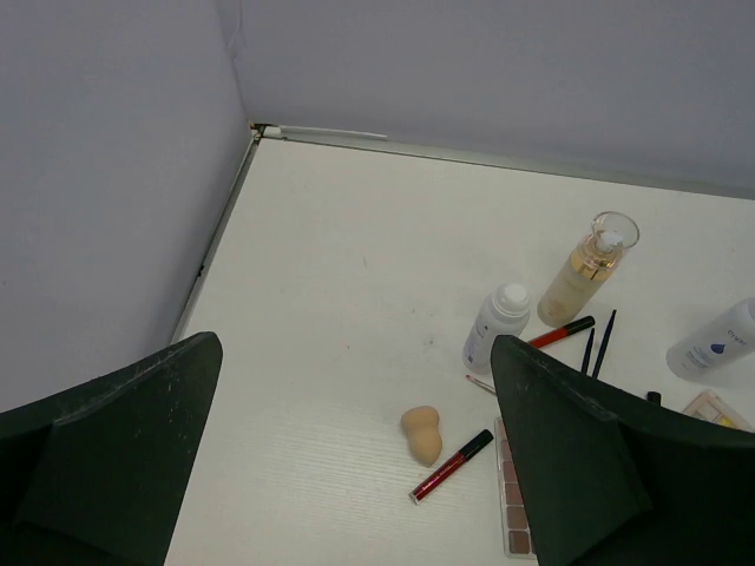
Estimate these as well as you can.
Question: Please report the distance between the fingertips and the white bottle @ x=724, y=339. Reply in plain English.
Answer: From the end effector fingertips to the white bottle @ x=724, y=339 it is 44.5 cm.

